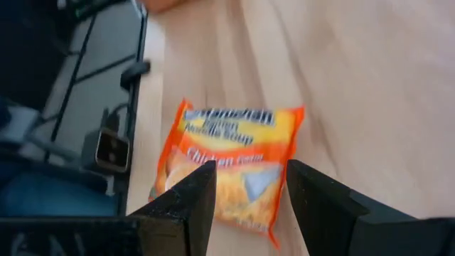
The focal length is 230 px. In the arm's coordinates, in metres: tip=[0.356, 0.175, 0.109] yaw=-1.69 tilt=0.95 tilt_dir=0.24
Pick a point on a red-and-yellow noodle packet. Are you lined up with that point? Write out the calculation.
Red-and-yellow noodle packet: pixel (244, 138)
Spot straight below the gripper: (297, 207)
Error right in the picture ≈ -0.033 m
Error up in the picture ≈ 0.057 m
Picture right, in the arm's axes = (cos(yaw), sin(yaw)) = (cos(-1.69), sin(-1.69)) = (-0.119, -0.993)
Picture up, in the arm's axes = (-sin(yaw), cos(yaw)) = (0.993, -0.119)
Move = error right * picture right + error up * picture up = -0.033 * (-0.119, -0.993) + 0.057 * (0.993, -0.119) = (0.061, 0.026) m
New position = tip + move = (0.356, 0.175) + (0.061, 0.026) = (0.417, 0.201) m
Length of the move = sqrt(0.061^2 + 0.026^2) = 0.066 m
Lined up (within 0.02 m)? 0.066 >= 0.02, so no
